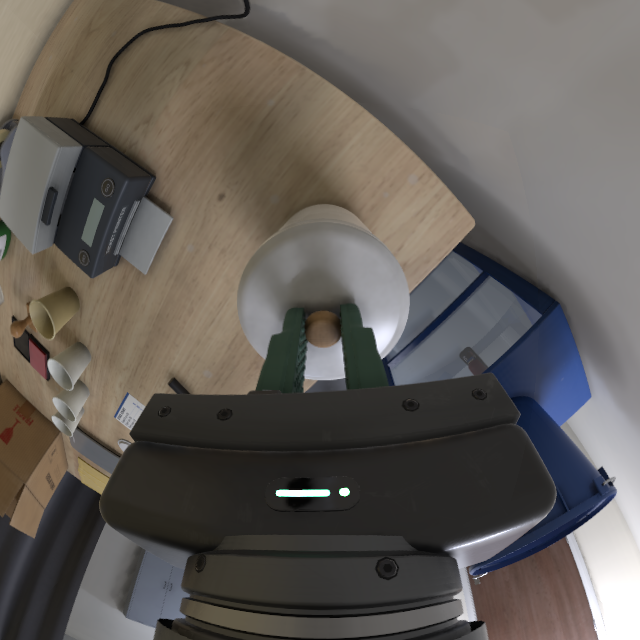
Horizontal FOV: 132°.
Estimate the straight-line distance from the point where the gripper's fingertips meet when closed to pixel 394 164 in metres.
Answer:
0.209

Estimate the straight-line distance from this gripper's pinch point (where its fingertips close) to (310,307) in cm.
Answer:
1.1

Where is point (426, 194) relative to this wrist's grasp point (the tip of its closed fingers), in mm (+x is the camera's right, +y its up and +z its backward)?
(117, 141, -111)

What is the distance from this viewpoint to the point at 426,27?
10.5 cm

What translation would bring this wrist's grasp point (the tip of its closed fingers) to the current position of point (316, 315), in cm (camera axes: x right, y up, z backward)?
(-0.4, 0.3, 1.8)

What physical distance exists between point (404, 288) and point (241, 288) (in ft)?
0.321

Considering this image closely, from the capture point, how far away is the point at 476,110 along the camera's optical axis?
163 mm

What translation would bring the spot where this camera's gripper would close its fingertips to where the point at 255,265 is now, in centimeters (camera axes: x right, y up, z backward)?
(-3.9, 3.1, 1.0)

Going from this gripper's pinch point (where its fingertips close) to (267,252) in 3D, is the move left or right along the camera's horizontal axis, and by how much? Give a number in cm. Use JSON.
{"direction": "left", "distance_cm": 3.1}

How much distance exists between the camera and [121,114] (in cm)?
21.9

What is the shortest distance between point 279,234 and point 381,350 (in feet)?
0.318

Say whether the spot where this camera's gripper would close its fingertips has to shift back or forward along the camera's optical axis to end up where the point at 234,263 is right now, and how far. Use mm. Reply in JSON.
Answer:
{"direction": "forward", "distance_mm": 154}

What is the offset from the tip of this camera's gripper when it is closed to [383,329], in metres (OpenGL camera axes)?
(0.037, -0.006, -0.006)

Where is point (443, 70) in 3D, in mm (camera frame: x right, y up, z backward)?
(99, 200, -144)

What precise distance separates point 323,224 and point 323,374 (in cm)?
9.9

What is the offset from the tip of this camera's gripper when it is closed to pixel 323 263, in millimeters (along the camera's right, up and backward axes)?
(0, 31, 14)

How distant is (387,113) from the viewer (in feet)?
1.036

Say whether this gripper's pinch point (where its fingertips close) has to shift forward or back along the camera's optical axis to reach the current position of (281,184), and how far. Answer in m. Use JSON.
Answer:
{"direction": "forward", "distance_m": 0.111}

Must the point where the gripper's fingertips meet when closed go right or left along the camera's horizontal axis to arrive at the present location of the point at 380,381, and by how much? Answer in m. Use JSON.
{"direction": "right", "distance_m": 0.020}

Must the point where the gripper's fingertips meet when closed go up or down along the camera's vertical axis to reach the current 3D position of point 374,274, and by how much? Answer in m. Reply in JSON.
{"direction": "up", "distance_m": 0.026}
